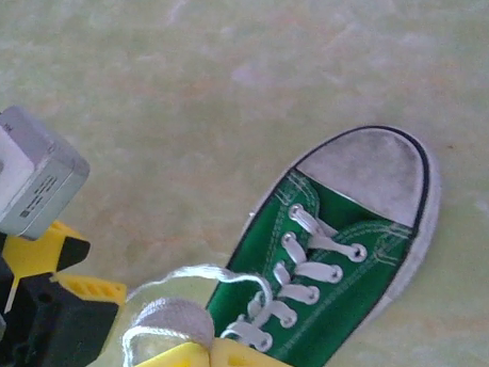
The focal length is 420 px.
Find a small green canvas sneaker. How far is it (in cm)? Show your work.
Position in the image: (335, 241)
Endpoints: (260, 202), (404, 288)
Span in the image = √((404 − 260)² + (288 − 202)²) = 168 px
Real span ≈ 9.2 cm
Depth = focal length × real span / span in the image = 420 × 9.2 / 168 = 23.0 cm
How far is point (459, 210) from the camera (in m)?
0.241
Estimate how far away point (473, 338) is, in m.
0.219
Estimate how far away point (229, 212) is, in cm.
28.6
